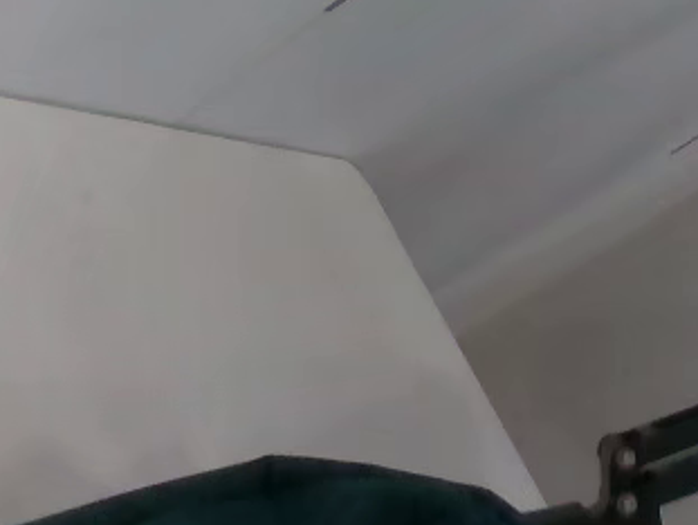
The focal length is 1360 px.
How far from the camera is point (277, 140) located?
77.8cm

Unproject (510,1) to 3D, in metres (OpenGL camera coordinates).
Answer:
(0.089, 0.144, -0.751)

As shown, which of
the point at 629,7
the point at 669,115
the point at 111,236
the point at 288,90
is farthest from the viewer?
the point at 669,115

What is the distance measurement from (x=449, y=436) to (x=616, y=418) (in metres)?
0.82

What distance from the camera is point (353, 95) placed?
76.8 cm

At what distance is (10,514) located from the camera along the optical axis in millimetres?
452

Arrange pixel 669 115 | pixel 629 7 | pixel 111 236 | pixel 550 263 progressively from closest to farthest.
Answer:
1. pixel 111 236
2. pixel 629 7
3. pixel 669 115
4. pixel 550 263

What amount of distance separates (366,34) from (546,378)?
0.94 meters

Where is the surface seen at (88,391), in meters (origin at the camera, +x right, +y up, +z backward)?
(-0.098, -0.049, -0.521)

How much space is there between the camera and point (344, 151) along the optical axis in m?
0.85

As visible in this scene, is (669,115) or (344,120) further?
(669,115)

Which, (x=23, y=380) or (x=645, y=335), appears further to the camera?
(x=645, y=335)

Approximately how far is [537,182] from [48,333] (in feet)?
2.27

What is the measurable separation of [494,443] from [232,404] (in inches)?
10.71

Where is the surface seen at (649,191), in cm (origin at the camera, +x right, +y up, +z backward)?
(30.9, 7.3, -139.8)

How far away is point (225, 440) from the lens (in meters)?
0.58

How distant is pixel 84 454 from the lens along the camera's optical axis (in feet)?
1.64

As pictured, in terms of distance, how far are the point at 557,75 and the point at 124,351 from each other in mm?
454

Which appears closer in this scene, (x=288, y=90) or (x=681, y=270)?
(x=288, y=90)

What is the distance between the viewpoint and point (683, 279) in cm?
152.1

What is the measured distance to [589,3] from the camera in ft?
2.67

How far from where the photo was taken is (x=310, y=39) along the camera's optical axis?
0.67 meters

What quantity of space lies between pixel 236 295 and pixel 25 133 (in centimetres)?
13.4
